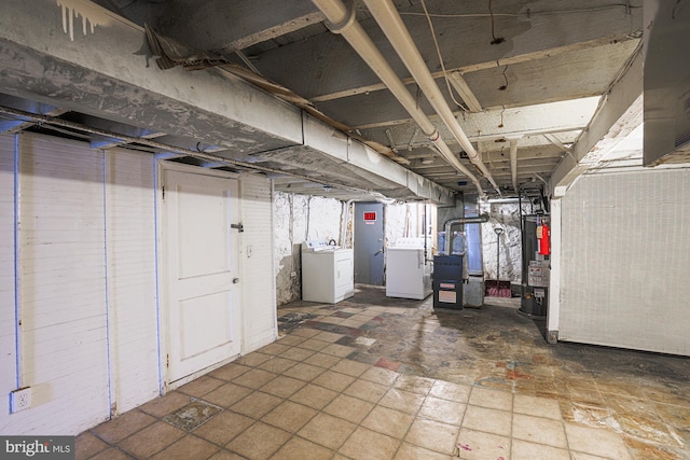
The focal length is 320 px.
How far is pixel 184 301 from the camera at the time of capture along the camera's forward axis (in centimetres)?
274

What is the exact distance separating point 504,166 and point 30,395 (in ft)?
14.7

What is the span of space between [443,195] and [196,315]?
409cm

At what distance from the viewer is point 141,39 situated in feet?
3.36

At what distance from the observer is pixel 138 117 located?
1.28m

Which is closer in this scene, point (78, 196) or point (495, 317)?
point (78, 196)

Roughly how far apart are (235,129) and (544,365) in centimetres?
329

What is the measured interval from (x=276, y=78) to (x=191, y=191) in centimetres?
163

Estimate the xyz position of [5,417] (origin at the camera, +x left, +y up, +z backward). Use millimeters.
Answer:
(1850, -1024, -1745)

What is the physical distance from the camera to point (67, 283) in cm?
201

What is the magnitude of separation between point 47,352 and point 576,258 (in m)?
4.63

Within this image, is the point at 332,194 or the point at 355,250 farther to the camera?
the point at 355,250

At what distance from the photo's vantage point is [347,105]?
204cm

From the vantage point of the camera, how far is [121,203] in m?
2.30

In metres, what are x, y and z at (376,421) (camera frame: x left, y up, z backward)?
(-0.21, -1.28, -2.14)

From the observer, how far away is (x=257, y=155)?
1975mm

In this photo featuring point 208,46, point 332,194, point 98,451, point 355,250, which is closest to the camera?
point 208,46

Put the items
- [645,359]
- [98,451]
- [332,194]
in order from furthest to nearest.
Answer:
1. [332,194]
2. [645,359]
3. [98,451]

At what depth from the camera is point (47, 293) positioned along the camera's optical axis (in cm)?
192

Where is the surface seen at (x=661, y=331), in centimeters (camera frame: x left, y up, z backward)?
(-318, -102, -321)

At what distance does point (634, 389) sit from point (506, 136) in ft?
7.50

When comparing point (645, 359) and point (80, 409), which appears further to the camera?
point (645, 359)

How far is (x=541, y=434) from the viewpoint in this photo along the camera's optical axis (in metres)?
1.99
